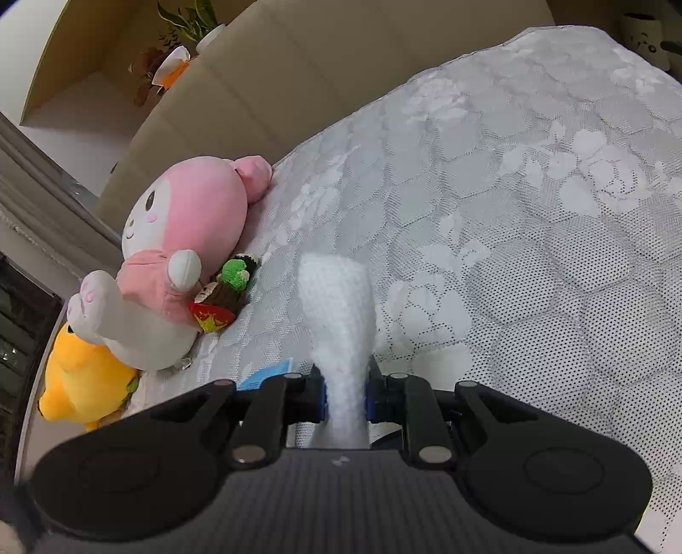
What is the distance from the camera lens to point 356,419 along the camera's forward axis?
0.105 meters

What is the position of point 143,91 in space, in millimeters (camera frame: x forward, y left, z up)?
(812, 712, 706)

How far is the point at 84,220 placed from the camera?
4.440ft

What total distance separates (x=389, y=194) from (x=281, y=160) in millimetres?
421

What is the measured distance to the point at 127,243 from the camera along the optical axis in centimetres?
47.7

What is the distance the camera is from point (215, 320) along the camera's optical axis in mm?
412

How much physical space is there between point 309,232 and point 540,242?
0.991 ft

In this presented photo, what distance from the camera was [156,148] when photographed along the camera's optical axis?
70.2 centimetres

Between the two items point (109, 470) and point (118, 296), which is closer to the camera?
point (109, 470)

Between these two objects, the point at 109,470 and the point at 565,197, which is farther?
the point at 565,197

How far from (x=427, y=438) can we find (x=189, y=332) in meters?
0.461

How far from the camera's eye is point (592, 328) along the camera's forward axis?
16.3cm

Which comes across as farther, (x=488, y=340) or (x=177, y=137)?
(x=177, y=137)

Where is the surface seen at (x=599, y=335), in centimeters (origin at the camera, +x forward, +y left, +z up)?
(15.7, -17.1, -3.1)

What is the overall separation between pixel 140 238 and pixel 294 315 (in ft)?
1.035

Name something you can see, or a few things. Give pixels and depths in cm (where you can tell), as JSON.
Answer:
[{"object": "yellow plush", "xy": [83, 379], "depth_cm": 46.2}, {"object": "white wipe", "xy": [339, 315], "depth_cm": 12.1}, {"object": "shelf", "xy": [89, 106]}, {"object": "beige headboard", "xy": [341, 81], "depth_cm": 56.8}, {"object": "grey quilted mattress", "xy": [532, 238], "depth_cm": 22.6}]

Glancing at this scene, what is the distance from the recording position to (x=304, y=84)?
57.9cm

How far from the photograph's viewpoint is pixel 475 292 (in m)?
0.239
